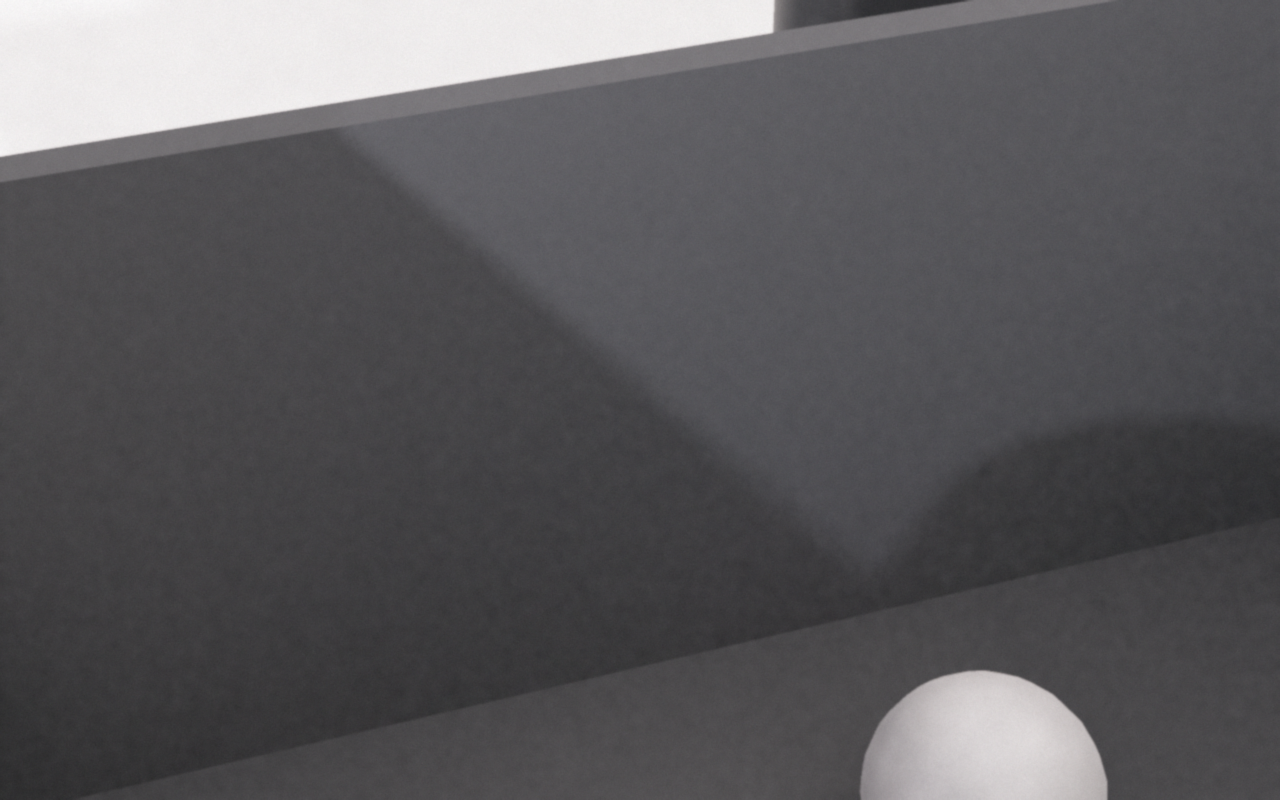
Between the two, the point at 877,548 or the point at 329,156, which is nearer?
the point at 329,156

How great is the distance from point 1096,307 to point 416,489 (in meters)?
0.203

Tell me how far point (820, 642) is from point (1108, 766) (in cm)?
9.7

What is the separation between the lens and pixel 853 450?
508 millimetres

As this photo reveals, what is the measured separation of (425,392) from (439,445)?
0.065ft

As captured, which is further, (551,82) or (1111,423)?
(1111,423)

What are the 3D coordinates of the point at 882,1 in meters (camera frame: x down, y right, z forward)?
(-0.114, 0.070, 0.489)

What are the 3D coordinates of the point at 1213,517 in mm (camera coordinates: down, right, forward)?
(40, 195, 581)

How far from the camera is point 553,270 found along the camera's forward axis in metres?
0.432

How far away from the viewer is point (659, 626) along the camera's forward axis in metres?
0.536

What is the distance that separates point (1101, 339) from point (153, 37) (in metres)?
0.650

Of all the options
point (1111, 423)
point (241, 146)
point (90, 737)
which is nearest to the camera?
point (241, 146)

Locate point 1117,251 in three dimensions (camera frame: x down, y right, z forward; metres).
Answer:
(-0.042, 0.135, 0.484)

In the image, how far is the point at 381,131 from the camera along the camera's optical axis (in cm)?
39.1

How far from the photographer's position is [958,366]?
0.497 metres

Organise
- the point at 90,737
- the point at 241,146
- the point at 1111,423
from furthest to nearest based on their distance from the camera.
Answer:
the point at 1111,423
the point at 90,737
the point at 241,146

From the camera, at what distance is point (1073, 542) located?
1.864ft

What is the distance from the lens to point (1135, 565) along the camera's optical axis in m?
0.576

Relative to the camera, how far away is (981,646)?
55.1 centimetres

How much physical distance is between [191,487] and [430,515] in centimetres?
6.7

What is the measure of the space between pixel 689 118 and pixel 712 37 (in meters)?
0.568

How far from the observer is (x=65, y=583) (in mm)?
454
